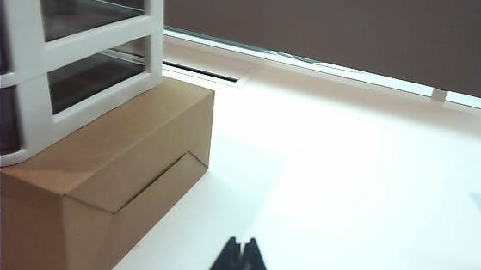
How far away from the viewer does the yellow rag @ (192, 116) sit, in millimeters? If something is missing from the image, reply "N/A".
N/A
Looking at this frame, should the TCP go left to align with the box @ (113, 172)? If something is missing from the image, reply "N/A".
Yes
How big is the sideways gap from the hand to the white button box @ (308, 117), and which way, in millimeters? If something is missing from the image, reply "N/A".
N/A
